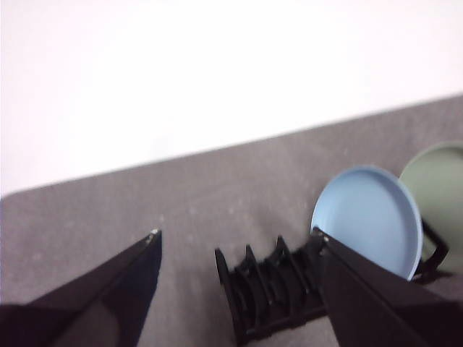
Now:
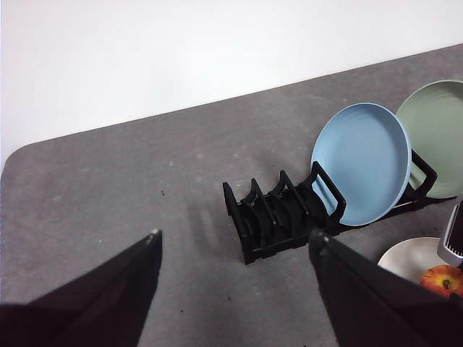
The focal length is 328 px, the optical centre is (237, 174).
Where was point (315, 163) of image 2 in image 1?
[315, 228]
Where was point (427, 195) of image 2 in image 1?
[438, 268]
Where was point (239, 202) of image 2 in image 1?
[232, 270]
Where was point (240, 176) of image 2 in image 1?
[235, 236]
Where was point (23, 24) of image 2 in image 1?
[12, 74]
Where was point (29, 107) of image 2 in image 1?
[16, 155]
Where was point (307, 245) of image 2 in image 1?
[306, 324]
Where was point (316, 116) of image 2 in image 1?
[316, 168]
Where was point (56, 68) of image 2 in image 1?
[46, 116]
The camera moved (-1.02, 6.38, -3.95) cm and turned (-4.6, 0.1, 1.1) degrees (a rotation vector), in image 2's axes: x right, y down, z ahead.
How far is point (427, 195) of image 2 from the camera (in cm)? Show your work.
Match in image 1: (438, 268)
Lens distortion: small
Without the rotation = (438, 268) rotated by (4.6, -0.1, -1.1) degrees = (435, 236)
Parallax in y = 236 - 195 = 41 px
Pixels from centre = 236 - 174 = 62 px
Depth = (focal length × move down - pixels from centre × move ahead) / parallax = (328 × 6.38 - 62 × (-3.95)) / 41 = (2092.64 - (-244.9)) / 41 = 2337.54 / 41 = 57.0 cm
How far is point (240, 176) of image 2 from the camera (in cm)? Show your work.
Match in image 1: (235, 236)
Lens distortion: small
Without the rotation = (235, 236) rotated by (4.6, -0.1, -1.1) degrees = (235, 209)
Parallax in y = 209 - 176 = 33 px
Pixels from centre = 209 - 174 = 35 px
Depth = (focal length × move down - pixels from centre × move ahead) / parallax = (328 × 6.38 - 35 × (-3.95)) / 33 = (2092.64 - (-138.25)) / 33 = 2230.89 / 33 = 67.6 cm
